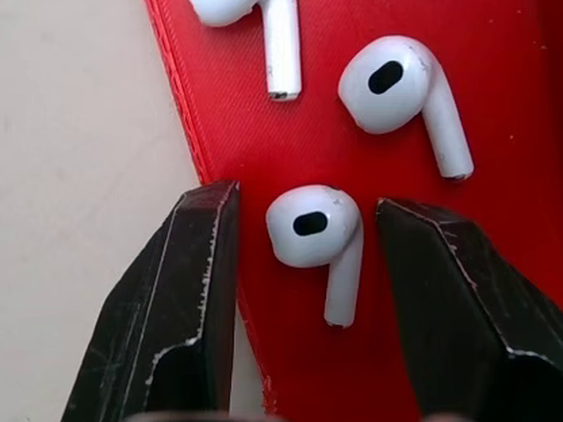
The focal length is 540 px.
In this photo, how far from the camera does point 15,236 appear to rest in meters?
0.10

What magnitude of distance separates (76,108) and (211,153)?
2.7 cm

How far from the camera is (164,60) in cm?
9.5

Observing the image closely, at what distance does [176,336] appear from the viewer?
61 millimetres

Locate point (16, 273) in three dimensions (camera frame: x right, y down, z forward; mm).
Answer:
(-53, 13, 106)

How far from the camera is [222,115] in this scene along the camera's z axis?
101 mm

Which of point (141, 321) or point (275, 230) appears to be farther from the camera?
point (275, 230)

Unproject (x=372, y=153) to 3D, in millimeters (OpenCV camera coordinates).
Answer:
(18, -11, 104)

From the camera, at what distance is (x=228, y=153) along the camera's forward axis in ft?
0.34

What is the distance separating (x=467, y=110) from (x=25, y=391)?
4.19 inches

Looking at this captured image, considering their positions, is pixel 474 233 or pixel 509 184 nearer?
pixel 474 233

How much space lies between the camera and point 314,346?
0.11m

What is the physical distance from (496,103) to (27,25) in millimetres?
90

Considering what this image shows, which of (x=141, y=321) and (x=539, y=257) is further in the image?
(x=539, y=257)

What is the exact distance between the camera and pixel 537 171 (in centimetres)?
10.6

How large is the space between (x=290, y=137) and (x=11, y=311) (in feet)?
0.22

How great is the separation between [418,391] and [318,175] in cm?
4.2

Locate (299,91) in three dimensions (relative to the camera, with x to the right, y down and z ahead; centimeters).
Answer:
(0.3, -2.2, 9.8)

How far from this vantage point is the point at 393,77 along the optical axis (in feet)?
0.29

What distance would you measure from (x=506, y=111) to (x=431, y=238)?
1.49 inches

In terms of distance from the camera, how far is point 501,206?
0.352ft
